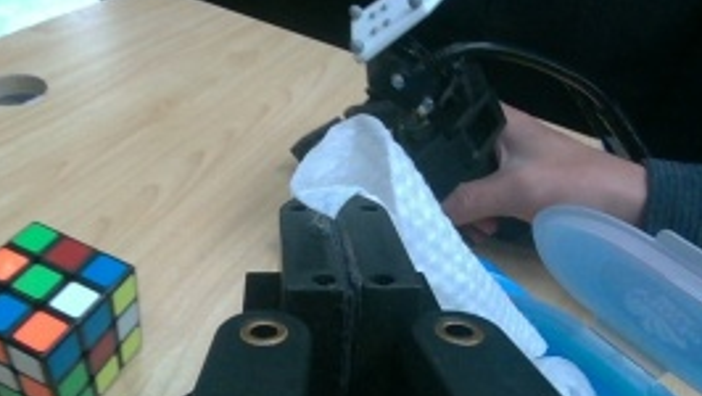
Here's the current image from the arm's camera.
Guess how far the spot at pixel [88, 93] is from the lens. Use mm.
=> approximately 432 mm
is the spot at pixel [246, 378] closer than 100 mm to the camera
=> yep
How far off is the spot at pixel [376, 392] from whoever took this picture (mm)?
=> approximately 82 mm
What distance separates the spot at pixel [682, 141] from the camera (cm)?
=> approximately 119.9 cm
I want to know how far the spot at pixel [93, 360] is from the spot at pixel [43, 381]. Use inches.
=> approximately 1.0 in
